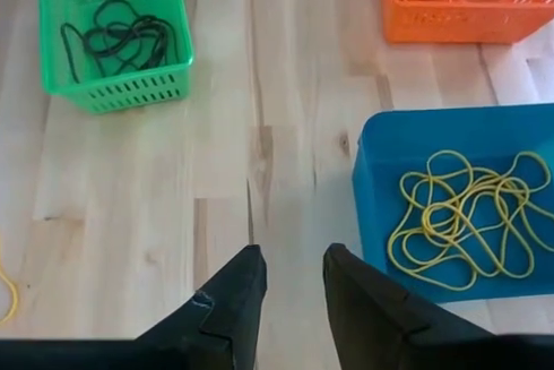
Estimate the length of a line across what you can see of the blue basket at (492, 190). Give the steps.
Actual size ≈ 13.7 cm
Edge pixels: (488, 108), (498, 296)
Size in the image = √((498 - 488)² + (296 - 108)²) = 188 px
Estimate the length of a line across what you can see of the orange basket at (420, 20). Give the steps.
Actual size ≈ 13.6 cm
Edge pixels: (384, 21), (550, 21)
Size in the image = 550 - 384 = 166 px
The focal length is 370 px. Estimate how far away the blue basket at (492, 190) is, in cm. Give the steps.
Depth = focal length × actual size / size in the image = 370 × 13.7 / 188 = 27.0 cm
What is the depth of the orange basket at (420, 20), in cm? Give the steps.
Depth = focal length × actual size / size in the image = 370 × 13.6 / 166 = 30.3 cm
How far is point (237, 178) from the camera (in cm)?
30.5
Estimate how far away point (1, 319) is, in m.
0.271
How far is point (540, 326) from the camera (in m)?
0.268
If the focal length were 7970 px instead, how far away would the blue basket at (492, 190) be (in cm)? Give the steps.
Depth = focal length × actual size / size in the image = 7970 × 13.7 / 188 = 580.8 cm
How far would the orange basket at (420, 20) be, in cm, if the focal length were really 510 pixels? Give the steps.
Depth = focal length × actual size / size in the image = 510 × 13.6 / 166 = 41.8 cm
